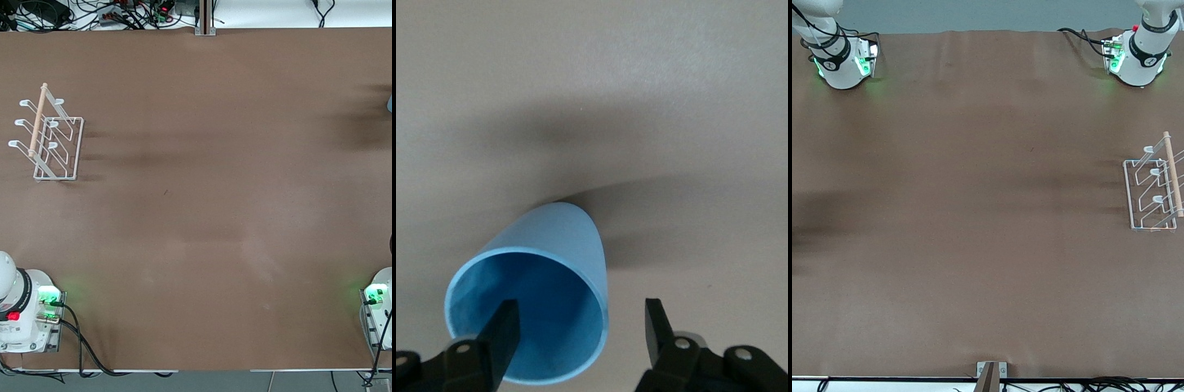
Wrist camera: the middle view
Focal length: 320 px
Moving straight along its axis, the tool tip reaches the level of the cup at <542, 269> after 8.7 centimeters.
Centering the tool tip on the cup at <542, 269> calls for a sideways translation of 3.6 centimeters to the left.
